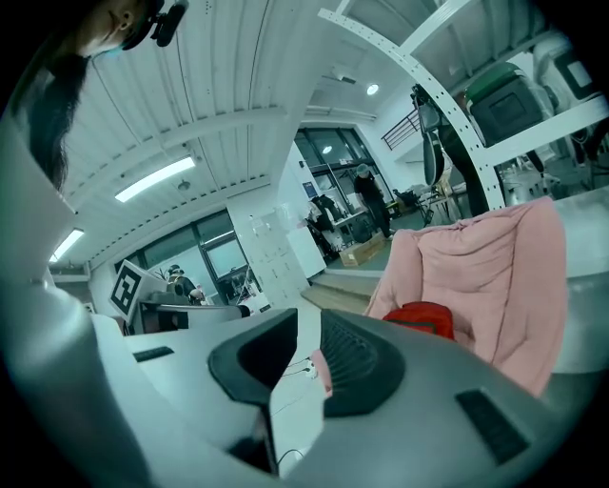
Question: Find the distance between the spot at pixel x=224, y=158 and the camera. In m, please.
Answer: 2.08

Question: Tell me how far into the scene the spot at pixel x=405, y=170 sits, measured from the camera. In m, please.
Answer: 5.02

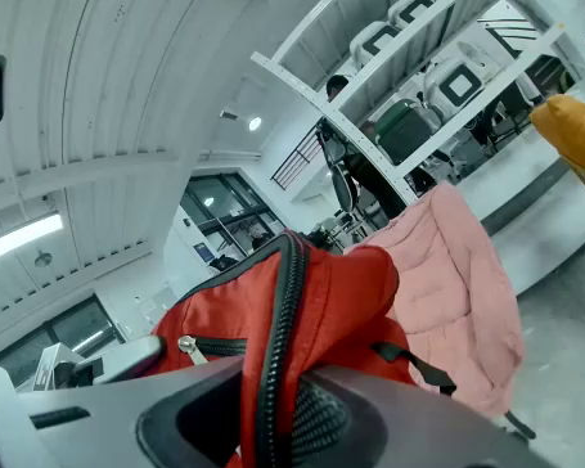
Question: Find the distance between the spot at pixel x=115, y=190 and the camera. In m, please.
Answer: 1.71

Question: Tell me how far into the scene the spot at pixel x=183, y=178 sits, measured from the camera. In m, please.
Answer: 2.27

